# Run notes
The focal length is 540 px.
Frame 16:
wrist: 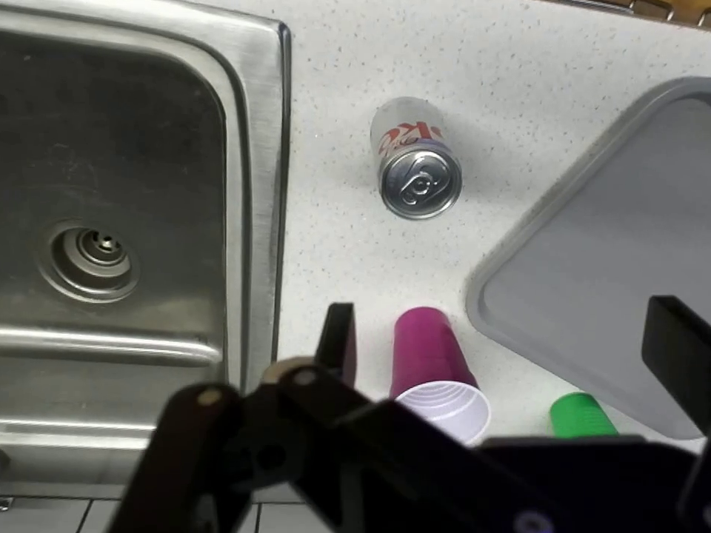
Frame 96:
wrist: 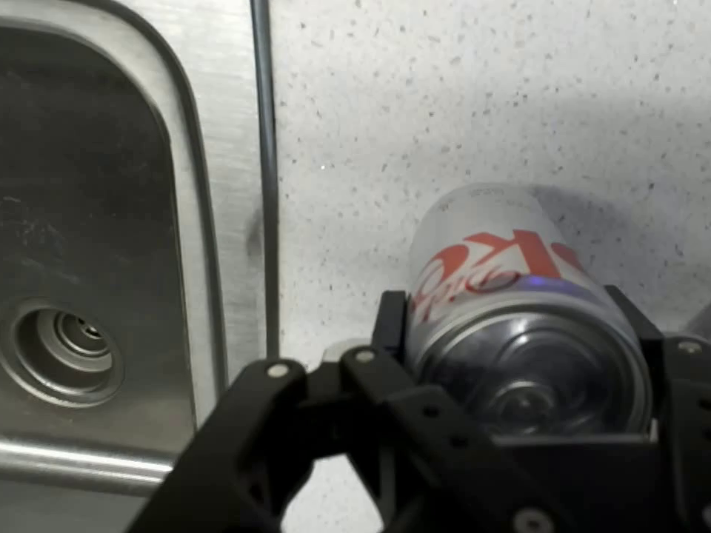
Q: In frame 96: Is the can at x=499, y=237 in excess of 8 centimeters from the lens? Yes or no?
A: Yes
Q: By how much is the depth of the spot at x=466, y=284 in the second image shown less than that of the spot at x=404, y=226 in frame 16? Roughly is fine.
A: 36 centimeters
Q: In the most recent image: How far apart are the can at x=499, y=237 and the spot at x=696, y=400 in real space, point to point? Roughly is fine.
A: 7 centimeters
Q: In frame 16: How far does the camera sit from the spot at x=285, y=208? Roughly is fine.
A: 48 centimeters
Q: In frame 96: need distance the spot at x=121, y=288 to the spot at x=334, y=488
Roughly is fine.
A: 25 centimeters
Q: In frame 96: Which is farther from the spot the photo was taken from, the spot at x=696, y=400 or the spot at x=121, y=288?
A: The spot at x=121, y=288
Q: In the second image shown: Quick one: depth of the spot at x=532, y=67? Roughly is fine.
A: 22 centimeters
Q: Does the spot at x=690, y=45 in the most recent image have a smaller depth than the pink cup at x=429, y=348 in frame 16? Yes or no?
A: Yes
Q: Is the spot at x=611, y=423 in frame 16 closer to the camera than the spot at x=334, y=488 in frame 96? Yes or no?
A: No
